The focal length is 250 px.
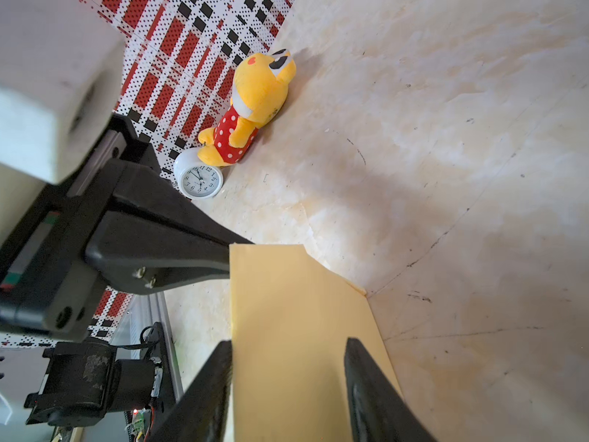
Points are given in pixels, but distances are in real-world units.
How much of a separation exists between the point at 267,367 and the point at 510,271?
0.154 meters

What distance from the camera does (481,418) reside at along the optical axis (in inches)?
5.61

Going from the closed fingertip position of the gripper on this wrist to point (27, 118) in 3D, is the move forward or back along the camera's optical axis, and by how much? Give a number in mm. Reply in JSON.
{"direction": "back", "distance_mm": 48}

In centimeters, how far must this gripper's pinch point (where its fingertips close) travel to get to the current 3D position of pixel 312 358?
1.3

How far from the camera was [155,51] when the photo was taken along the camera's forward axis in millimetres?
488

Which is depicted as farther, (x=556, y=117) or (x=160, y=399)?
(x=160, y=399)

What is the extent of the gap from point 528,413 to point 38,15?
0.754ft

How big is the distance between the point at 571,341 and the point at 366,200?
0.149m

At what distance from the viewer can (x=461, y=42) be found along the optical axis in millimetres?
224

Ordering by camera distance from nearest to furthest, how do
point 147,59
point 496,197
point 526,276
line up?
1. point 526,276
2. point 496,197
3. point 147,59

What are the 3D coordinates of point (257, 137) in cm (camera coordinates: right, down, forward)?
(-6.6, -14.1, 43.9)

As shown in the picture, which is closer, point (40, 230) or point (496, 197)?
point (40, 230)

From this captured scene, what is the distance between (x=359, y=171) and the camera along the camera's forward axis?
0.840ft

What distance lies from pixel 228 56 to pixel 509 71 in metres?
0.554

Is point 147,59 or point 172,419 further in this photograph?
point 147,59

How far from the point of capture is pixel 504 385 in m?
0.140

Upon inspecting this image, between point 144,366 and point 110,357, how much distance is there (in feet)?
0.164

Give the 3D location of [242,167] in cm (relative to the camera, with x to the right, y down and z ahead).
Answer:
(-9.4, -9.2, 44.3)

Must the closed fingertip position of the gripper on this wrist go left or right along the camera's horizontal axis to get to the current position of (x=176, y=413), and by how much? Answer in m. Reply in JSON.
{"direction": "left", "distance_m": 0.025}

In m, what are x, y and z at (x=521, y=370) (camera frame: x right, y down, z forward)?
(0.121, 0.074, 0.138)

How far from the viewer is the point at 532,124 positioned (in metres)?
0.168

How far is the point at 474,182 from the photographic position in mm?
182

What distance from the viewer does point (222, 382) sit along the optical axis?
0.077 m

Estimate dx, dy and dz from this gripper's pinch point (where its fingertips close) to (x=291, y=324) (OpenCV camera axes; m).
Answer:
(0.003, -0.007, 0.012)

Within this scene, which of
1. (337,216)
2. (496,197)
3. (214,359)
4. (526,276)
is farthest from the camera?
(337,216)

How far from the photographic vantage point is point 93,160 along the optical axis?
114mm

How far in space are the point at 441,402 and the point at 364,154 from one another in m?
0.198
